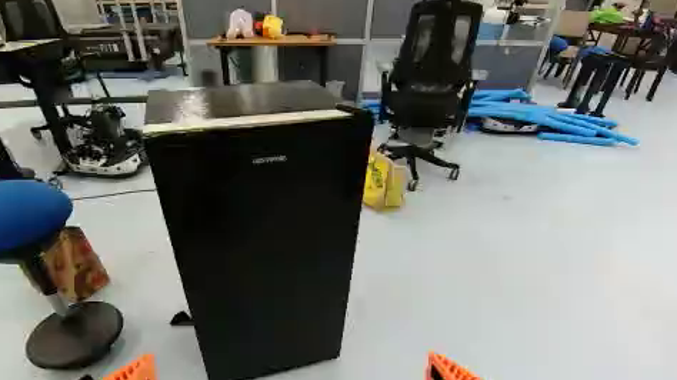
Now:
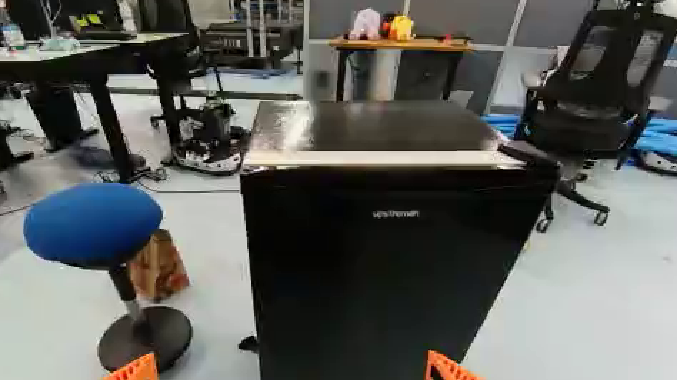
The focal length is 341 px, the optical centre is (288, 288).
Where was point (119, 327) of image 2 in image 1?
[46, 327]
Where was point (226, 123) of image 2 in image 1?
[118, 126]
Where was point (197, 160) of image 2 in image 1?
[94, 165]
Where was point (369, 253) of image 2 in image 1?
[258, 196]
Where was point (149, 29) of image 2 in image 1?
[15, 37]
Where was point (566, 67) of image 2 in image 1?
[407, 52]
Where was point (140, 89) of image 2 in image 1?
[16, 101]
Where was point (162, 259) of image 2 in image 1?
[77, 257]
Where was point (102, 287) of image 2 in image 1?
[14, 296]
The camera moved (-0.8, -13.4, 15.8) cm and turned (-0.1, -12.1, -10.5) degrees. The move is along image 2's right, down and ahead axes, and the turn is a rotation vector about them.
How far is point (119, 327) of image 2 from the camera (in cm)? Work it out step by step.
Same point in image 1: (46, 327)
Lens distortion: small
Without the rotation = (46, 327) rotated by (0.1, 12.1, 10.5) degrees = (139, 288)
Parallax in y = 288 − 327 = -39 px
Pixels from centre = 288 − 288 = 0 px
Depth = (focal length × move down − pixels from centre × move ahead) / parallax = (341 × (-13.4) − 0 × 15.8) / (-39) = (-4569.4 − 0) / (-39) = -4569.4 / (-39) = 117.2 cm
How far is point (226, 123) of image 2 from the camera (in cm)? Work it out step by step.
Same point in image 1: (118, 126)
Lens distortion: small
Without the rotation = (118, 126) rotated by (0.1, 12.1, 10.5) degrees = (229, 116)
Parallax in y = 116 − 123 = -7 px, too small to triangulate
Depth ≈ 233.6 cm
